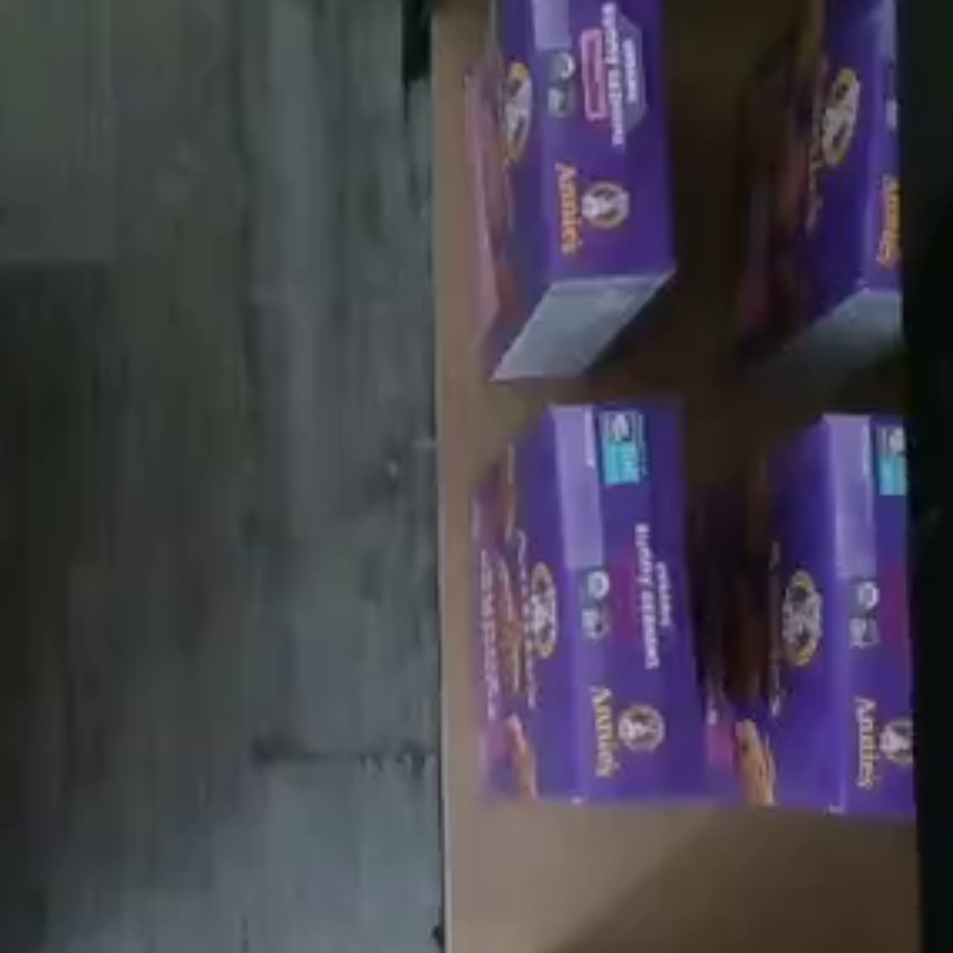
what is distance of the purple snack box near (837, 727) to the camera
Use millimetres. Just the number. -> 697
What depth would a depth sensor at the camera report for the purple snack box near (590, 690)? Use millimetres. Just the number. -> 698
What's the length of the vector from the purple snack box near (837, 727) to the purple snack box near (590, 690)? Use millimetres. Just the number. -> 86
